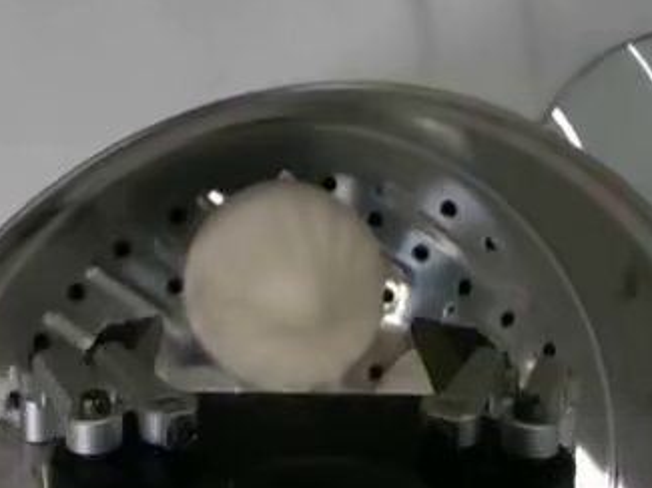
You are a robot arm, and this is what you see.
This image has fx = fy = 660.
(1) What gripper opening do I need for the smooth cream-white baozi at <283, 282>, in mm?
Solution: About 74 mm, judging by the image.
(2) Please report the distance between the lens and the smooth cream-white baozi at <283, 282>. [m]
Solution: I'd say 0.220 m.
